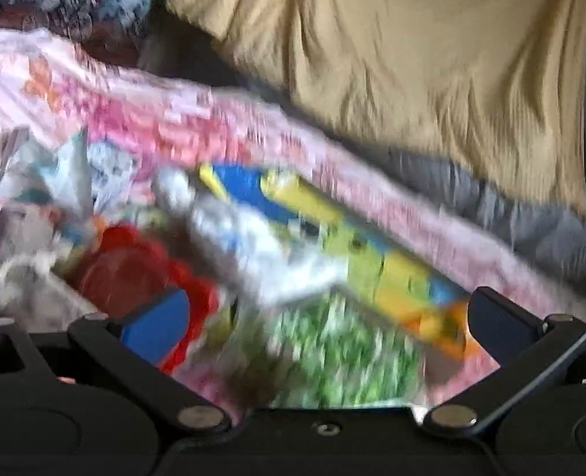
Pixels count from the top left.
<question>Find how much deeper the point at (448, 113) is than the point at (537, 355) in this image. In m, please.</question>
<answer>1.14m</answer>
<question>Could you estimate how far the point at (130, 22) is from the camera, in m?</question>
<answer>1.21m</answer>
<question>What's the camera depth reading for the point at (454, 38), in m?</question>
<answer>1.36m</answer>
<question>From where this photo was taken, how far away is the point at (299, 96), in m?</question>
<answer>1.21m</answer>
<question>How far off is the point at (458, 41) from whoever took this picture, in m?</question>
<answer>1.36m</answer>
<question>What is the depth value of the point at (514, 15), in m?</question>
<answer>1.35m</answer>
<question>How far apart, point to point, are the point at (299, 96) and the point at (537, 355), in m?</question>
<answer>1.22m</answer>
